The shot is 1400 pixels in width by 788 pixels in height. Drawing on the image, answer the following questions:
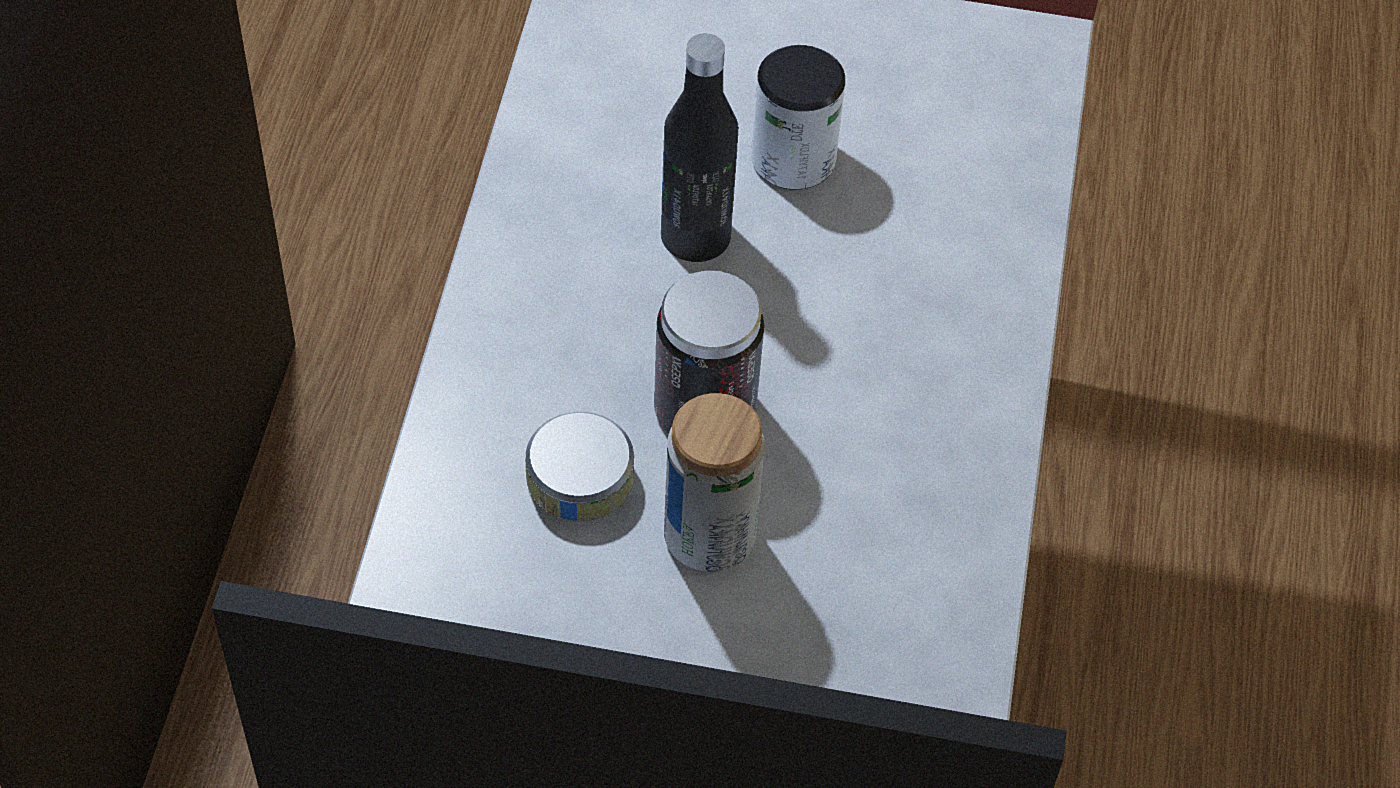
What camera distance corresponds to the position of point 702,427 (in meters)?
1.774

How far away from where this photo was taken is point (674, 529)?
1846 mm

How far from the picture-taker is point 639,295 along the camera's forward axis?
202.8 centimetres

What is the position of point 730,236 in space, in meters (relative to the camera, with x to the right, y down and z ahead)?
(0.026, -0.133, 2.058)

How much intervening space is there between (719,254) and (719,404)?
296 millimetres

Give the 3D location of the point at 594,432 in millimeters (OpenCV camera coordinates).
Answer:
(-83, 30, 1906)

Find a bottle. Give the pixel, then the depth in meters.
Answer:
(699,158), 1.940 meters

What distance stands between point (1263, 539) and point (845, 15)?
0.931 meters

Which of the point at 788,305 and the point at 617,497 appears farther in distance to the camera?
the point at 788,305

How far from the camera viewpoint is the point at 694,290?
1.864 m

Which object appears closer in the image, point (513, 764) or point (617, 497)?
point (513, 764)

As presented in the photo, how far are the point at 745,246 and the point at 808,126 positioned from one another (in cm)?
11.6

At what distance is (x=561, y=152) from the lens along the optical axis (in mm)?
2114

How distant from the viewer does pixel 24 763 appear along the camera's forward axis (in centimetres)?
218.0

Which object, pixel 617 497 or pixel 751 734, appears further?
pixel 617 497

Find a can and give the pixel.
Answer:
(579,466)

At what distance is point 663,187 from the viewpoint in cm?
200.4

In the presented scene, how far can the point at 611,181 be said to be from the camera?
82.56 inches

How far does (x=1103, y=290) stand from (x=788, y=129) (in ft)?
3.478
